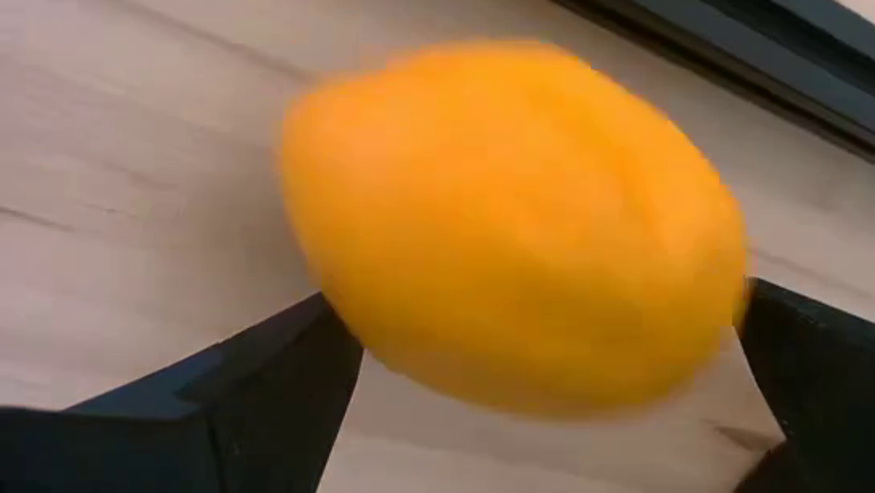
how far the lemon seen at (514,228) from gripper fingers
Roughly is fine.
The fingertips are 3 cm from the lemon seen at (514,228).
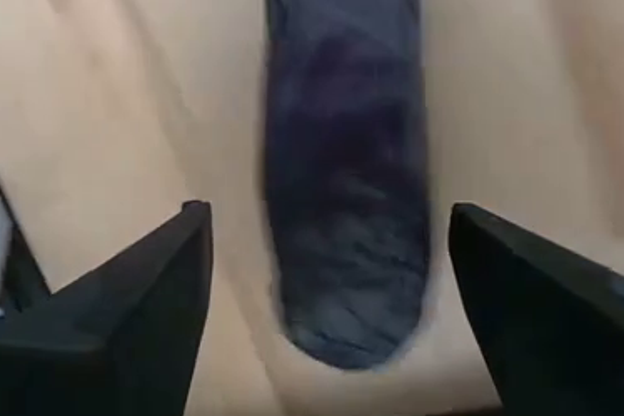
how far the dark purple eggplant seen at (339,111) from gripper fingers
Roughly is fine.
The fingertips are 2 cm from the dark purple eggplant seen at (339,111).
